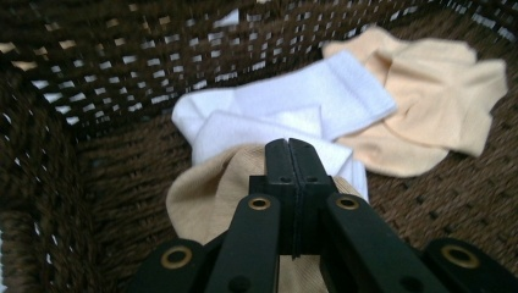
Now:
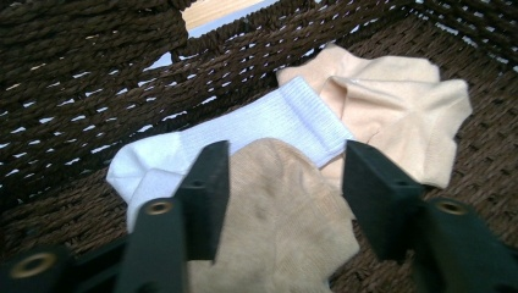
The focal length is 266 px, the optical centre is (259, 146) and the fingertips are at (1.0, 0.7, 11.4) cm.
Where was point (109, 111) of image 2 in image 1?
[180, 60]
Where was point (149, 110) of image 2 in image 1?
[210, 65]
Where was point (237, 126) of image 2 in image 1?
[286, 89]
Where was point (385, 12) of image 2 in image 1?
[424, 3]
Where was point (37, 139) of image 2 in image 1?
[116, 77]
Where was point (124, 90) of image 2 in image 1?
[196, 41]
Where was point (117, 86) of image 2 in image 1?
[191, 34]
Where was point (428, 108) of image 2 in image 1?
[466, 84]
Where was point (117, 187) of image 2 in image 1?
[182, 126]
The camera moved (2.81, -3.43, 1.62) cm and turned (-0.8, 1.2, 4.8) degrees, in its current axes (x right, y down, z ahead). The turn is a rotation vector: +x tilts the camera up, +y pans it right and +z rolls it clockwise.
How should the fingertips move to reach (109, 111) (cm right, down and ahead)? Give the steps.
Match in image 1: (180, 60)
Lens distortion: small
Without the rotation = (180, 60) rotated by (0.8, -1.2, -4.8) degrees = (166, 63)
Shift in x = 166 - 109 = 57 px
Pixels from centre = 166 - 259 = -93 px
Depth = (focal length × move right - pixels from centre × move ahead) / shift = (266 × 2.81 - (-93) × 1.62) / 57 = (747.46 - (-150.66)) / 57 = 898.12 / 57 = 15.8 cm
Right of the camera = (x - centre x) × depth / focal length = (109 - 259) × 15.8 / 266 = -8.9 cm
Down from the camera = (y - centre y) × depth / focal length = (111 - 146) × 15.8 / 266 = -2.1 cm
From the fingertips = (right, down, depth) - fingertips = (-8.9, -2.1, 15.8) - (1.0, 0.7, 11.4) = (-9.9, -2.8, 4.4) cm
Is that point where the fingertips would close? no
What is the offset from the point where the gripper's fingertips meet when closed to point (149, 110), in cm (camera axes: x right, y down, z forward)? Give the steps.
Match in image 1: (210, 65)
Lens distortion: small
Without the rotation = (210, 65) rotated by (0.8, -1.2, -4.8) degrees = (197, 65)
Shift in x = 197 - 149 = 48 px
Pixels from centre = 197 - 259 = -62 px
Depth = (focal length × move right - pixels from centre × move ahead) / shift = (266 × 2.81 - (-62) × 1.62) / 48 = (747.46 - (-100.44)) / 48 = 847.9 / 48 = 17.7 cm
Right of the camera = (x - centre x) × depth / focal length = (149 - 259) × 17.7 / 266 = -7.3 cm
Down from the camera = (y - centre y) × depth / focal length = (110 - 146) × 17.7 / 266 = -2.4 cm
From the fingertips = (right, down, depth) - fingertips = (-7.3, -2.4, 17.7) - (1.0, 0.7, 11.4) = (-8.3, -3.1, 6.3) cm
Is that point where the fingertips would close? no
